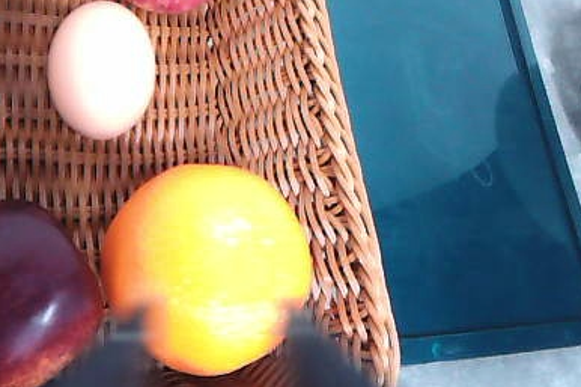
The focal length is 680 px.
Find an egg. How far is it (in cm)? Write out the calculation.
Pixel: (101, 67)
Endpoints: (100, 2), (100, 139)
Size in pixels = 139 - 2 = 137 px
Physical size ≈ 5.6 cm
Distance from the camera = focal length × physical size / size in pixels = 680 × 5.6 / 137 = 27.8 cm
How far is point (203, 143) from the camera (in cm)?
31.7
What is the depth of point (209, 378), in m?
0.275
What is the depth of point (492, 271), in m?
0.362
